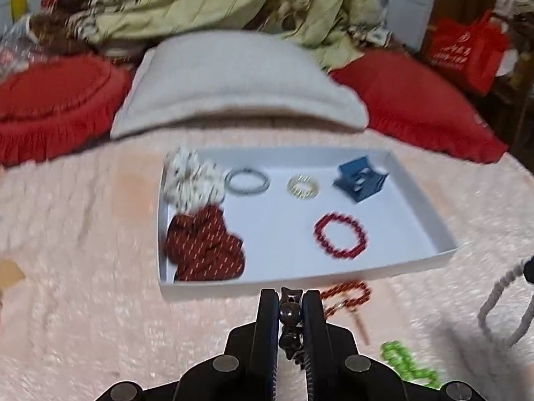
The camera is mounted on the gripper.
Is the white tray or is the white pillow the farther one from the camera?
Looks like the white pillow.
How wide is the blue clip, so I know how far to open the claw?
Looks like 2.5 in.
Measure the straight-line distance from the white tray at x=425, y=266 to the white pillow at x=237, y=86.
About 14.9 in apart.
